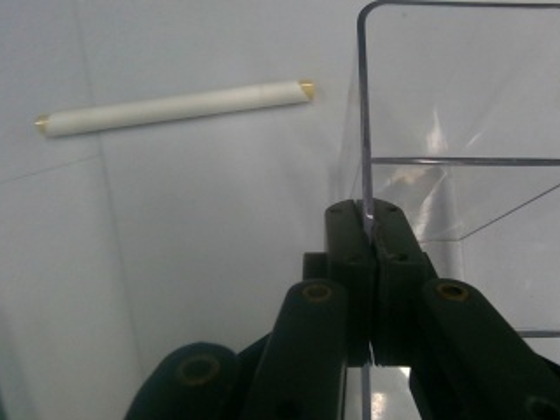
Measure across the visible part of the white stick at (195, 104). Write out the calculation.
True size ≈ 14.4 cm
Endpoints: (37, 126), (311, 89)
Apparent size = sqrt((311 - 37)^2 + (126 - 89)^2) = 276 px
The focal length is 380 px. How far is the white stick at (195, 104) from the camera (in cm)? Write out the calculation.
Distance = focal length * true size / apparent size = 380 * 14.4 / 276 = 19.8 cm
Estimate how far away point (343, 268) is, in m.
0.079
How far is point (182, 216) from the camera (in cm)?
19.6
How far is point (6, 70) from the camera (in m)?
0.214
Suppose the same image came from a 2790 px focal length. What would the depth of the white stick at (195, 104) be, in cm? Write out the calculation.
Distance = focal length * true size / apparent size = 2790 * 14.4 / 276 = 145.6 cm
